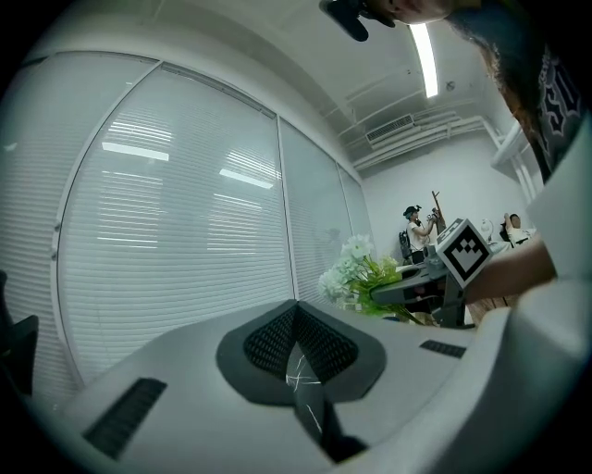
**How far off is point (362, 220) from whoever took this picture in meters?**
2.15 meters

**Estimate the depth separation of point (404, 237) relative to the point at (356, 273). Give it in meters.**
1.85 meters

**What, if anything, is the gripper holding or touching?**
Nothing visible

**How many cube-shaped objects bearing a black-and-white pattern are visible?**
There is one such cube-shaped object.

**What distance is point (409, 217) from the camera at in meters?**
1.92 meters

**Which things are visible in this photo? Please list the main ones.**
Blinds, flowers, people, ceiling light, pipes, patterned marker

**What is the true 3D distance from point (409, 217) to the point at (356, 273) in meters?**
2.46 meters

